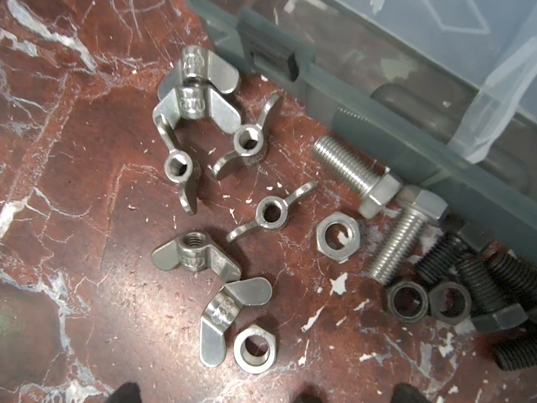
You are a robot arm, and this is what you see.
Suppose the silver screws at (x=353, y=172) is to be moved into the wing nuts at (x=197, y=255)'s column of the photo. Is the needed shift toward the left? Yes
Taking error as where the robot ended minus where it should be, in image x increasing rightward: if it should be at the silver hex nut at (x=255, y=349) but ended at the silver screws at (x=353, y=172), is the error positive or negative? Positive
